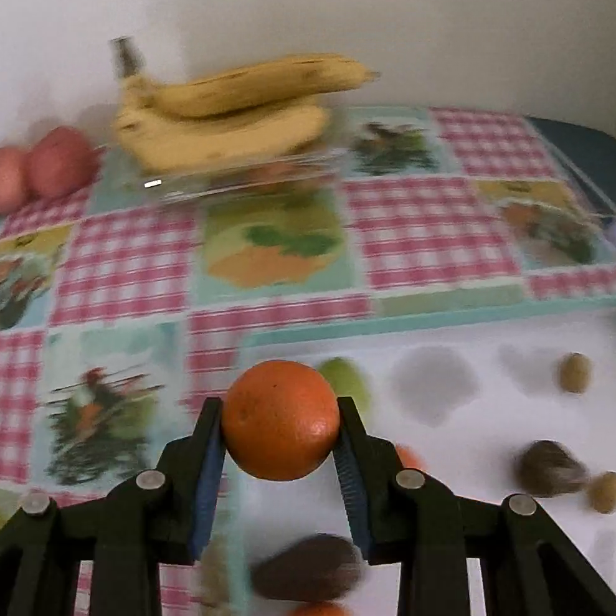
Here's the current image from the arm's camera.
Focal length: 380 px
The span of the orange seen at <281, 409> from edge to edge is 1.3 inches.
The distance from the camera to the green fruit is 7.4 inches.
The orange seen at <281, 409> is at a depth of 3.8 inches.
